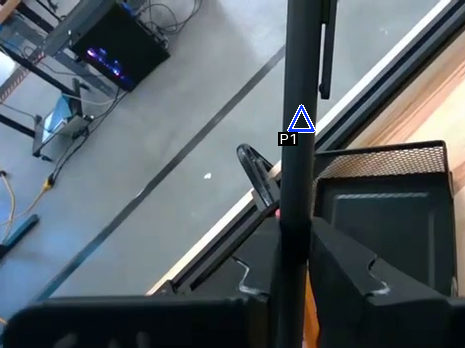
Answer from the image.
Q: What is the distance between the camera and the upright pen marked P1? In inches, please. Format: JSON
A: {"estimate_in": 3.6}
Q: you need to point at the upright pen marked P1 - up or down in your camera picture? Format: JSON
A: {"estimate": "up"}
